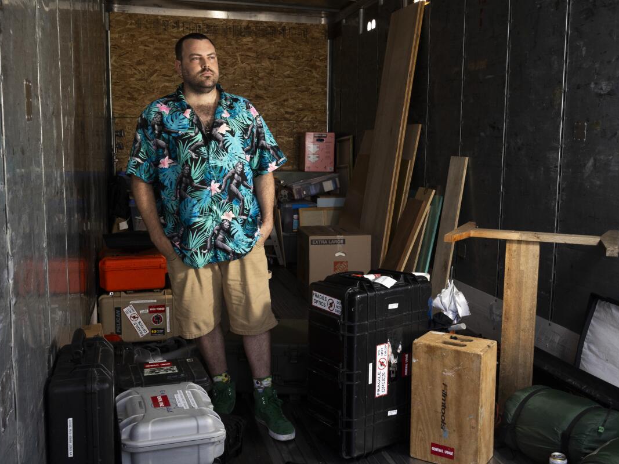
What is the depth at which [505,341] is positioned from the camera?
312 centimetres

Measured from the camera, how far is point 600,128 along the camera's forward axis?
127 inches

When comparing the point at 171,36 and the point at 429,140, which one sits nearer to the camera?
the point at 429,140

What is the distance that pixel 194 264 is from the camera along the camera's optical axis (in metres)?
2.94

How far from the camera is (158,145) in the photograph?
9.53 feet

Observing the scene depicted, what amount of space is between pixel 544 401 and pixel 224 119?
191 cm

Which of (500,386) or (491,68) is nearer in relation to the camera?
(500,386)

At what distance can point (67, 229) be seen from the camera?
2.66 meters

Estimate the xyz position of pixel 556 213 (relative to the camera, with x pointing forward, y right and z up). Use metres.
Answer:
(3.59, 1.41, 0.11)

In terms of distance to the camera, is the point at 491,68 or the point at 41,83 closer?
the point at 41,83

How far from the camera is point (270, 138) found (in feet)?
10.1

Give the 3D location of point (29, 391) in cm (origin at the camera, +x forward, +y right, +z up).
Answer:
(168, -73, -42)

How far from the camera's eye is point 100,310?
4019 mm

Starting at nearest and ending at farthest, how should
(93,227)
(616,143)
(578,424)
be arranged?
(578,424) < (616,143) < (93,227)

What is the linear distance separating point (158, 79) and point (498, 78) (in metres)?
4.75

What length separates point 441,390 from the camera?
2.71 m

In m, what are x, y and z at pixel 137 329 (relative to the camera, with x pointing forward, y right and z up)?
(4.12, -1.11, -0.63)

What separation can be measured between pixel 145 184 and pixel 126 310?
1404mm

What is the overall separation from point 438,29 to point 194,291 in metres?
3.15

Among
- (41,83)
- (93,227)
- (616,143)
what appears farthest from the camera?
(93,227)

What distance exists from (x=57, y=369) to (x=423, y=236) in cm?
340

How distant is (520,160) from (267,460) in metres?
2.38

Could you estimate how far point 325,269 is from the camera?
5.43 metres
